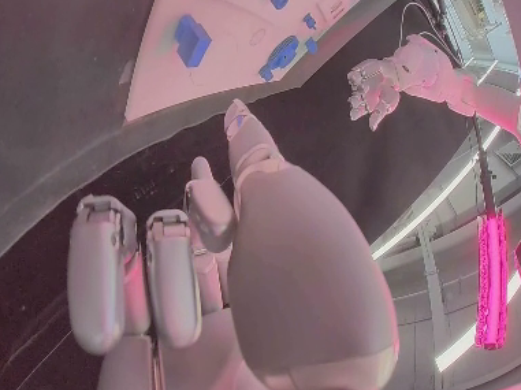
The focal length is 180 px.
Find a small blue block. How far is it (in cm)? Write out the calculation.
Pixel: (192, 40)
Endpoints: (180, 58), (199, 24)
Apparent size = √((199 − 180)² + (58 − 24)²) = 39 px
True size ≈ 2.3 cm
Depth = focal length × true size ÷ apparent size = 180 × 2.3 ÷ 39 = 10.6 cm
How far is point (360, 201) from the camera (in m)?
1.196
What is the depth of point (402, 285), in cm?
214.7
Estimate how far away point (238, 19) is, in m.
0.143
